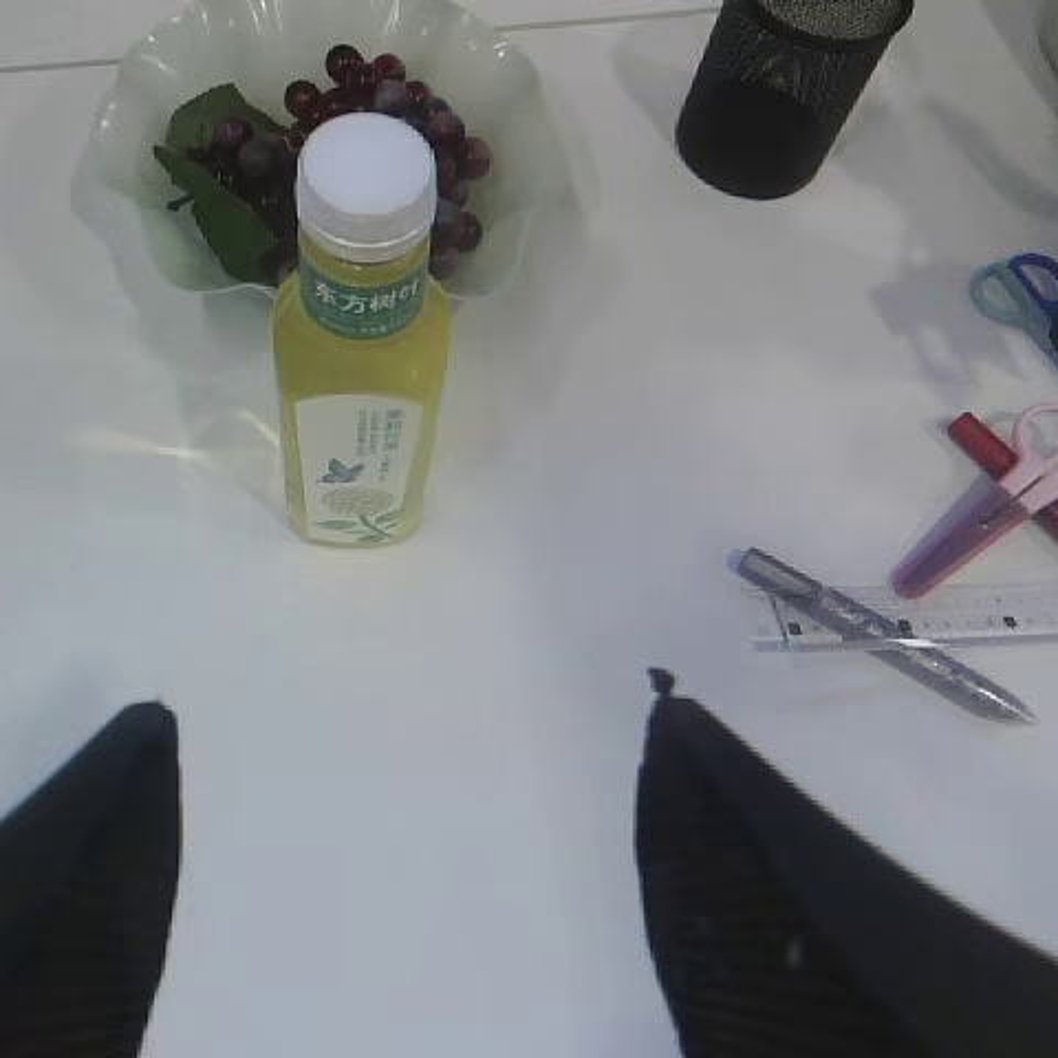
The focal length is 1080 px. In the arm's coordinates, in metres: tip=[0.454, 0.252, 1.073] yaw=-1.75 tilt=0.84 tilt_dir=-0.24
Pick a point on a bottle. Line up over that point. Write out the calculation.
Bottle: at (362, 331)
Spot straight below the gripper: (335, 961)
Error right in the image ≈ -0.001 m
Error up in the image ≈ 0.173 m
Image right, in the arm's axes = (cos(yaw), sin(yaw)) = (cos(-1.75), sin(-1.75)) = (-0.178, -0.984)
Image up, in the arm's axes = (-sin(yaw), cos(yaw)) = (0.984, -0.178)
Move = error right × image right + error up × image up = -0.001 × (-0.178, -0.984) + 0.173 × (0.984, -0.178) = (0.170, -0.030) m
New position = tip + move = (0.454, 0.252) + (0.170, -0.030) = (0.624, 0.222) m
Length of the move = √(0.170² + (-0.030)²) = 0.173 m
Lined up before moving (within 0.02 m)? 0.173 ≥ 0.02, so no
